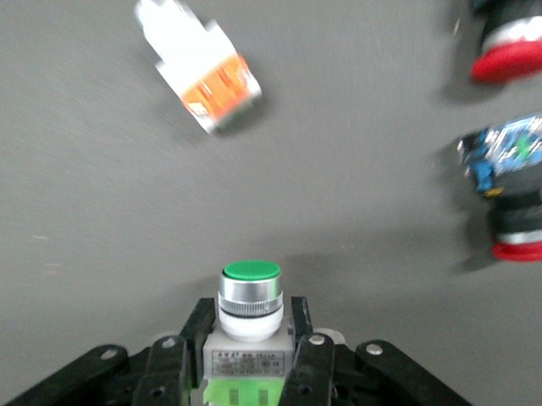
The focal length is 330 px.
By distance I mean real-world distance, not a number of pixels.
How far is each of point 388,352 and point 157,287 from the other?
0.139 m

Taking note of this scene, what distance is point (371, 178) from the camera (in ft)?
0.642

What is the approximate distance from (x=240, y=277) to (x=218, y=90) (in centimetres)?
9.1

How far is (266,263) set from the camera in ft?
0.507

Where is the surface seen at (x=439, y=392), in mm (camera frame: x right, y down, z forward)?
(46, 51, 89)

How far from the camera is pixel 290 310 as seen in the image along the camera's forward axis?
199mm

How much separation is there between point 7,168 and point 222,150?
12.3 cm

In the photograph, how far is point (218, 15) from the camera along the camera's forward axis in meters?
0.184

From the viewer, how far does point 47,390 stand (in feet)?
0.304

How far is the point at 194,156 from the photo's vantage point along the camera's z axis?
191 mm

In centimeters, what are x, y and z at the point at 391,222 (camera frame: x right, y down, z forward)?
(7.2, 0.9, 19.9)

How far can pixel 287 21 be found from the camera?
186 mm

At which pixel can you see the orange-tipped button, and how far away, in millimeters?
(207,76), 160 millimeters

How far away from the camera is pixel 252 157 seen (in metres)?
0.192

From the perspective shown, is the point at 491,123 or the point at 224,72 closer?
the point at 224,72

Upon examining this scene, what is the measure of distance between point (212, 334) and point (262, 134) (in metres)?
0.111

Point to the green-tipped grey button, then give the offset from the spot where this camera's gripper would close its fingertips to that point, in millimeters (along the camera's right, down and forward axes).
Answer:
[251,304], offset (1, -23, -32)
